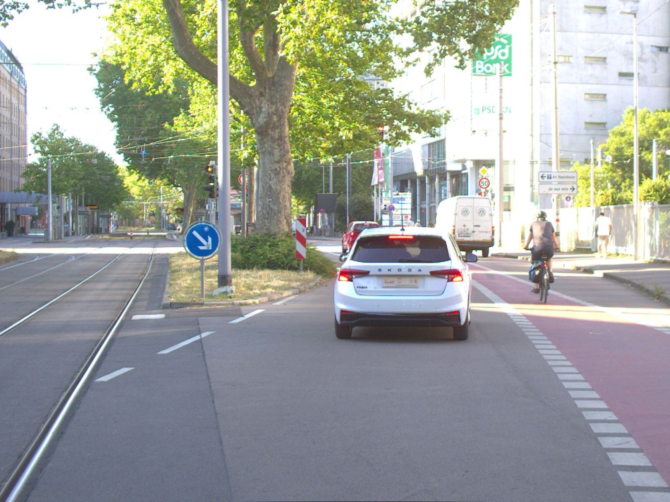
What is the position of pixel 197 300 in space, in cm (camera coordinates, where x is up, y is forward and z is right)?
(-86, 2478, -237)

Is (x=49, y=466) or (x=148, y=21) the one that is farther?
(x=148, y=21)

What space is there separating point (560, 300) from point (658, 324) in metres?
5.22

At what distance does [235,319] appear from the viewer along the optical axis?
21.8 m

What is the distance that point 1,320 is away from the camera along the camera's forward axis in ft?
72.4

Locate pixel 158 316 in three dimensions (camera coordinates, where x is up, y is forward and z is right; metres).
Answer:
(-1.03, 23.00, -2.83)

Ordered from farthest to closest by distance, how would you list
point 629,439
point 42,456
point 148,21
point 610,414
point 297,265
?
point 148,21, point 297,265, point 610,414, point 629,439, point 42,456

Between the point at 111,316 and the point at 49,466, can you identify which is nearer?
the point at 49,466

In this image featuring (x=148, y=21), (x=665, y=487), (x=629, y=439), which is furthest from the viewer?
(x=148, y=21)

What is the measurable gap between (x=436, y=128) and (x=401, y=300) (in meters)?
30.4

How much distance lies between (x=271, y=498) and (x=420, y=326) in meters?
9.65

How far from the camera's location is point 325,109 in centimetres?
4376

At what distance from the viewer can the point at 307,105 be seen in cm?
4421

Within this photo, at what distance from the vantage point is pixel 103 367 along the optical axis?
1533 cm

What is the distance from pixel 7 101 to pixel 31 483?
55.4 meters

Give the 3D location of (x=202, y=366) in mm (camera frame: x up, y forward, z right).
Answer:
(-1195, 14979, -1378)

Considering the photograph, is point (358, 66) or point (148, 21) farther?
point (148, 21)

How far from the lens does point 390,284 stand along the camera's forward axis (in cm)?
1745

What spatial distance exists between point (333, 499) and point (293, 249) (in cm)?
2881

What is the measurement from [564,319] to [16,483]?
15.4 metres

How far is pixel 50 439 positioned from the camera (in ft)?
33.4

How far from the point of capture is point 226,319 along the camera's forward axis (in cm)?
2174

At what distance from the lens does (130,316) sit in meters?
23.4
